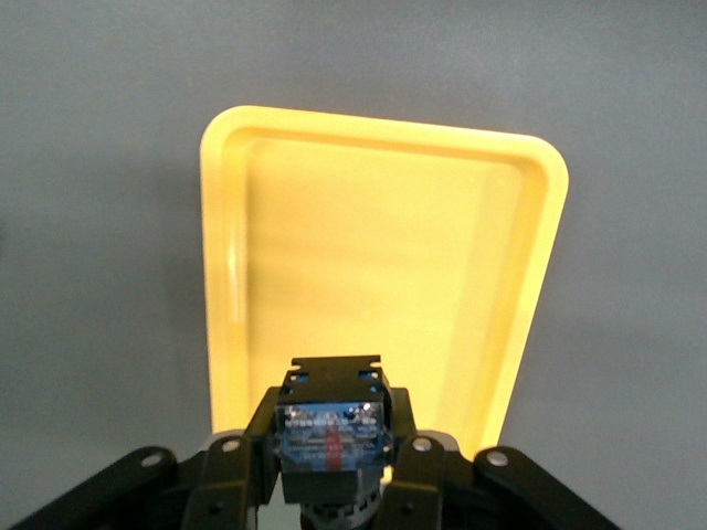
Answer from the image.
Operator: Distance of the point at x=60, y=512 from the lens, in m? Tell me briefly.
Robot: Close to 0.091 m.
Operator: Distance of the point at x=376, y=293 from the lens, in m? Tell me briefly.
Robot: Close to 0.370 m.
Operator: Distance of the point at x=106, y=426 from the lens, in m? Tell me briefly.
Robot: Close to 0.450 m.
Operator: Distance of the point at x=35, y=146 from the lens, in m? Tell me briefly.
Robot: Close to 0.346 m.
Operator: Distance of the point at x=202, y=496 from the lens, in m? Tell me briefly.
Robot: Close to 0.091 m.
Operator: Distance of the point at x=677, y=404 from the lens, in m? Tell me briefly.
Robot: Close to 0.399 m.
